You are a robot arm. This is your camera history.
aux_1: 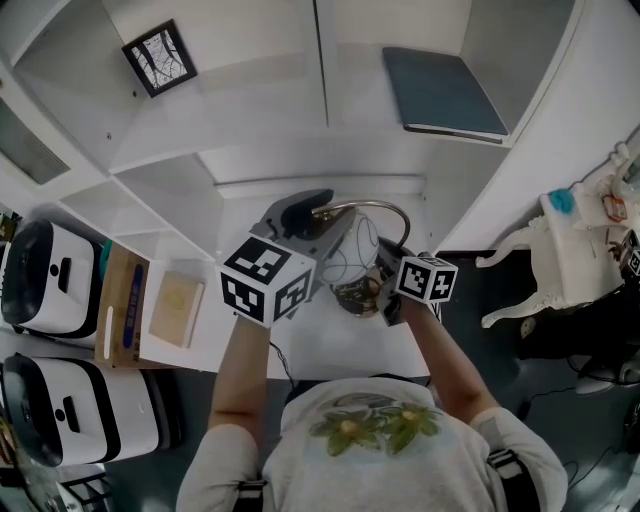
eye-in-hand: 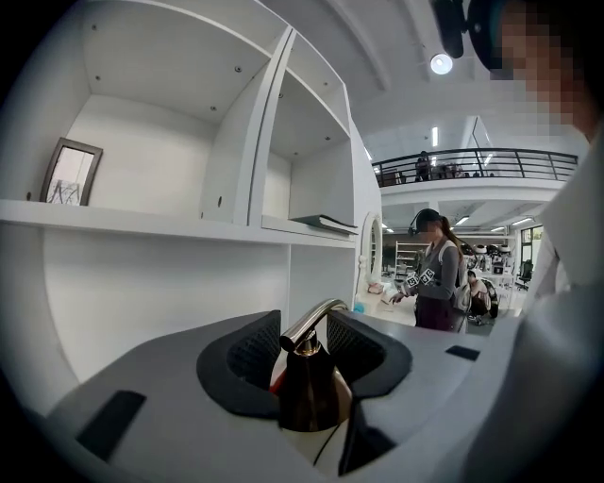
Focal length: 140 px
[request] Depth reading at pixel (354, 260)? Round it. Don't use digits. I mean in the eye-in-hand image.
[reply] fourteen inches
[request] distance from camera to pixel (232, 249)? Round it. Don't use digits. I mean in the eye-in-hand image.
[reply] fifteen inches
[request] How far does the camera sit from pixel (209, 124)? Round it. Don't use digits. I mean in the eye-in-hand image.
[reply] eleven inches
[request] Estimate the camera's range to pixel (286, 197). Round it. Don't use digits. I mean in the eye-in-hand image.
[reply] twenty inches
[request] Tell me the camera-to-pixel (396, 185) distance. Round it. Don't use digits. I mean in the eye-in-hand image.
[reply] one hundred thirty-one inches
